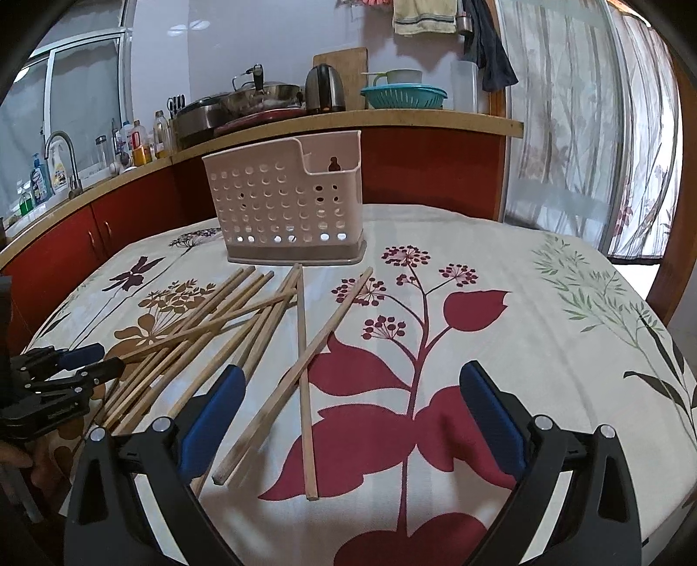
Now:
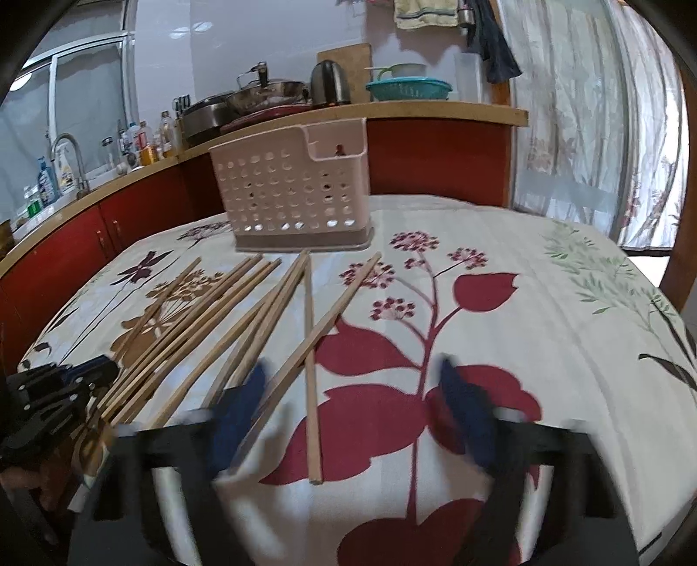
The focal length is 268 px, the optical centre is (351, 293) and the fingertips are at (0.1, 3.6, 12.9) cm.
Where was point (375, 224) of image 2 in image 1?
[367, 237]
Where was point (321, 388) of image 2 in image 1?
[315, 408]
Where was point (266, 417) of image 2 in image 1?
[262, 435]
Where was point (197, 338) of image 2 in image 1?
[192, 352]
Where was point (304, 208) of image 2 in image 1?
[298, 221]
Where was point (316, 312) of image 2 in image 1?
[309, 329]
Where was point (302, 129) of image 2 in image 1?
[296, 141]
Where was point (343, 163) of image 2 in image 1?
[337, 178]
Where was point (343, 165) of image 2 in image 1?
[337, 180]
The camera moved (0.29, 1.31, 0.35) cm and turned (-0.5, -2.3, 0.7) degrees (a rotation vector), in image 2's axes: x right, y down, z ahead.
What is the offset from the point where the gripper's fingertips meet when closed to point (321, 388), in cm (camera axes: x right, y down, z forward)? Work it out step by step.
In image 1: (315, 408)
Lens distortion: too large to triangulate
Depth ~ 15.6 cm
Right of the camera ~ -1.8 cm
Down from the camera ~ 5.8 cm
From the fingertips = (right, down, depth) - fingertips = (-1.8, 5.8, 15.6) - (0.1, 3.6, 12.9) = (-1.9, 2.2, 2.7) cm
Would the fingertips close on that exact spot? no
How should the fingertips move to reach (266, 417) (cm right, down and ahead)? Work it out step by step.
In image 1: (262, 435)
Lens distortion: too large to triangulate
Depth ~ 14.0 cm
Right of the camera ~ -5.0 cm
Down from the camera ~ 7.3 cm
From the fingertips = (right, down, depth) - fingertips = (-5.0, 7.3, 14.0) - (0.1, 3.6, 12.9) = (-5.1, 3.7, 1.1) cm
Would the fingertips close on that exact spot? no
